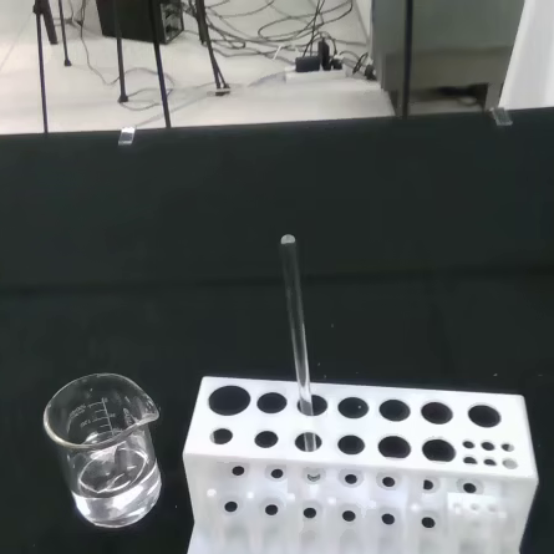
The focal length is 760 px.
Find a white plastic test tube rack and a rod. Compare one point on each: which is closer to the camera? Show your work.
White plastic test tube rack: pixel (413, 497), depth ≈ 50.2 cm
Rod: pixel (289, 242), depth ≈ 40.5 cm
Compare the depths: 40.5 < 50.2
Closer: rod
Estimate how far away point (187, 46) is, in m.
2.970
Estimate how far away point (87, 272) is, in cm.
78.8
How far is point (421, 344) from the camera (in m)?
0.693
